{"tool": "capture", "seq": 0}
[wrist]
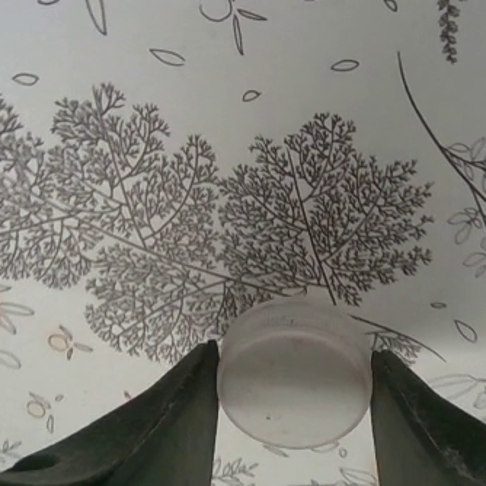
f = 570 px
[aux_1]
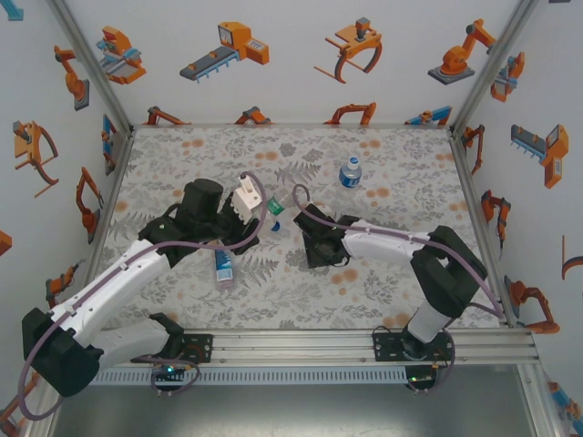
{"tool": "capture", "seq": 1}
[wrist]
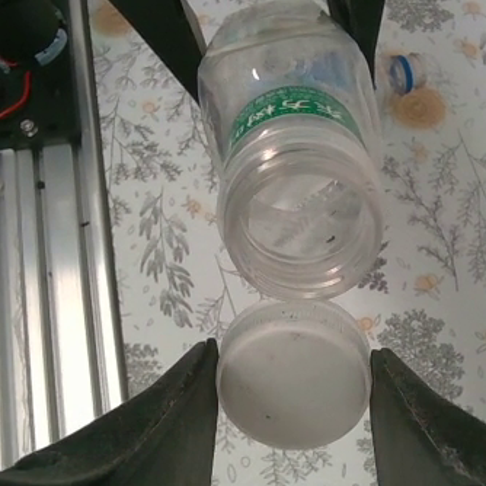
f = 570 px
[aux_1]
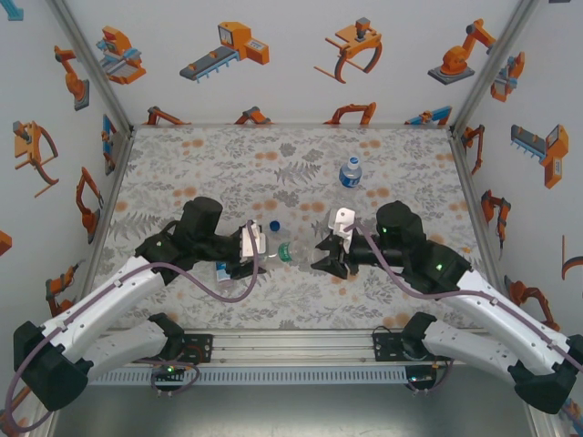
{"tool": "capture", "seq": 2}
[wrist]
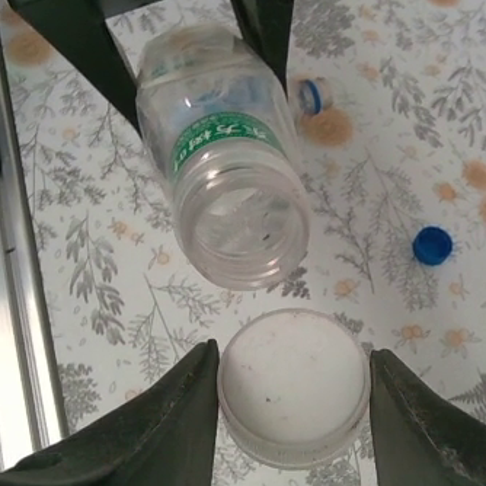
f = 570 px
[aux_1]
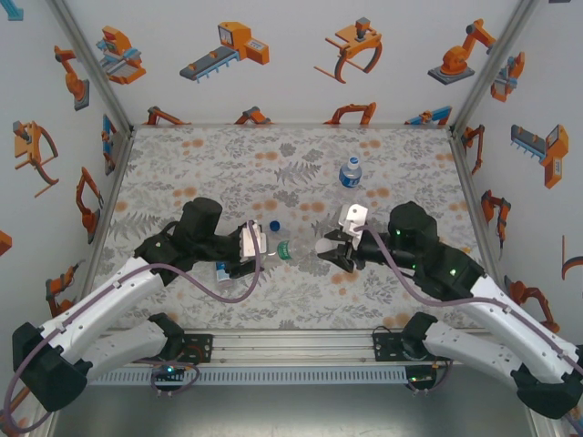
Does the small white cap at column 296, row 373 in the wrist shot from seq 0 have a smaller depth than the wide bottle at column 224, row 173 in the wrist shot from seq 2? yes
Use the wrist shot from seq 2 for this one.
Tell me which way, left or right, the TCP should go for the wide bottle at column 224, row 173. left
